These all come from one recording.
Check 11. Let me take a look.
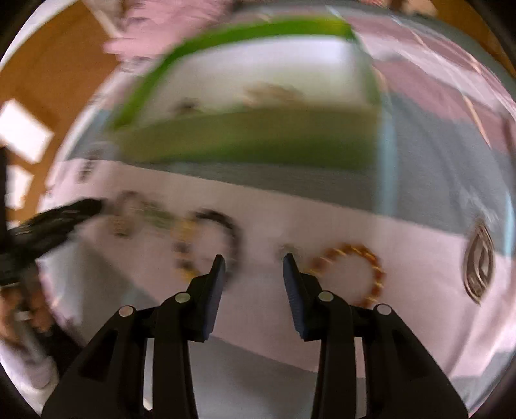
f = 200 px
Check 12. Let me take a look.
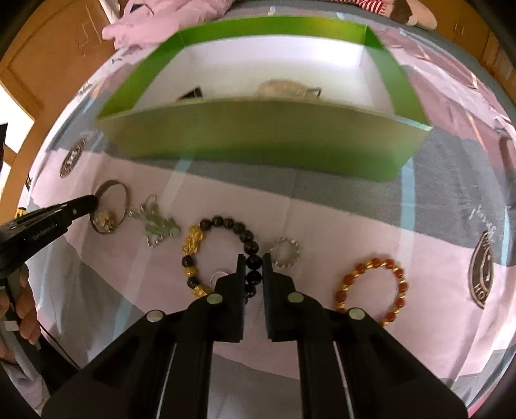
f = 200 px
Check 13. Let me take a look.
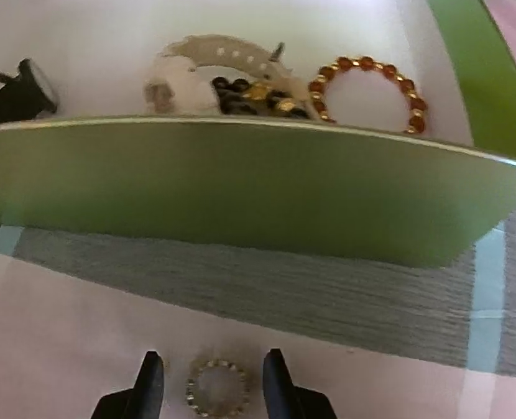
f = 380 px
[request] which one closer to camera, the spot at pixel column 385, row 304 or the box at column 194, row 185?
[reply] the box at column 194, row 185
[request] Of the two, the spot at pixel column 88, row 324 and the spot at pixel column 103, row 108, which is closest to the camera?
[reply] the spot at pixel column 88, row 324
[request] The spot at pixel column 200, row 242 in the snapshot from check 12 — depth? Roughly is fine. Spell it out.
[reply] one hundred fifty-one millimetres
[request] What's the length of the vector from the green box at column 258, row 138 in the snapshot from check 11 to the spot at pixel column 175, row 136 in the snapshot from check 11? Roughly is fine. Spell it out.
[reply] seventy-six millimetres
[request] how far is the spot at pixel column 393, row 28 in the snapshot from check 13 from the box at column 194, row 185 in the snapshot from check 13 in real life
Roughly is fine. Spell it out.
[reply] one hundred seventy-five millimetres
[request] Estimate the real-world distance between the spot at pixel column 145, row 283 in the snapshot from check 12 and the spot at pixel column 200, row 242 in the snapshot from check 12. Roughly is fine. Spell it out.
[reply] sixty-five millimetres
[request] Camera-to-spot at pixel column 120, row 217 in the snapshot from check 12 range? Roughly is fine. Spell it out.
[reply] one hundred seventy-three millimetres
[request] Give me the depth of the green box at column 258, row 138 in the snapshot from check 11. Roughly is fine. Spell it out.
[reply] one hundred forty-six millimetres
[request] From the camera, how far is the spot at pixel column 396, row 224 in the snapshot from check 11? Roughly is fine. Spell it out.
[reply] one hundred thirty-three millimetres
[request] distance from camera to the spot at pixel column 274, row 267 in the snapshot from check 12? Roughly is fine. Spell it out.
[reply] one hundred thirty-seven millimetres
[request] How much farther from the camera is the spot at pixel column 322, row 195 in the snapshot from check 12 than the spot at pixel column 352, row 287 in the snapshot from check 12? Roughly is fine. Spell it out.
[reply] twenty-eight millimetres
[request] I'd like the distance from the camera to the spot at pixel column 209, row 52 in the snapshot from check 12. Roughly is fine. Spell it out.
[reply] two hundred thirty-one millimetres
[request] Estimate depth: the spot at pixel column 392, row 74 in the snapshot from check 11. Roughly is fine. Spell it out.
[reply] one hundred seventy-nine millimetres
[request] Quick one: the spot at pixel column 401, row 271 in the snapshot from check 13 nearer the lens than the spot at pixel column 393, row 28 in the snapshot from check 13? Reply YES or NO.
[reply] YES
